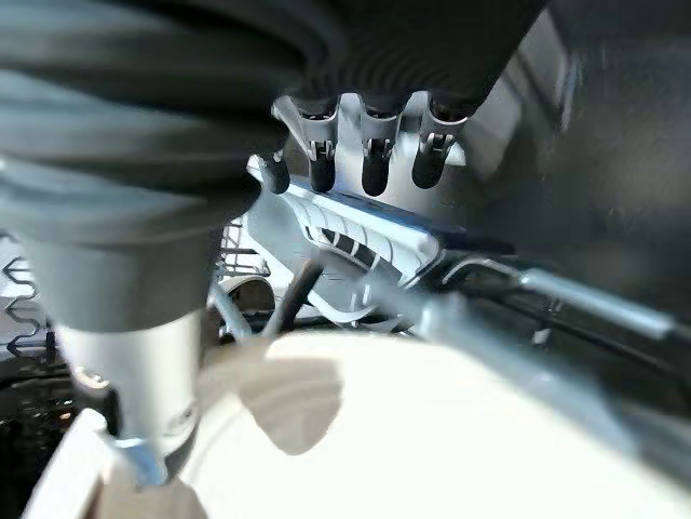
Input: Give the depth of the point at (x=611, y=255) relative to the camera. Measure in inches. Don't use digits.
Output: Seven inches.
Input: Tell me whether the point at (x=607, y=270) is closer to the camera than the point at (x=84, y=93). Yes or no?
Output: No.
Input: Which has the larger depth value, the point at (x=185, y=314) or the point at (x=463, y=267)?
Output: The point at (x=463, y=267).
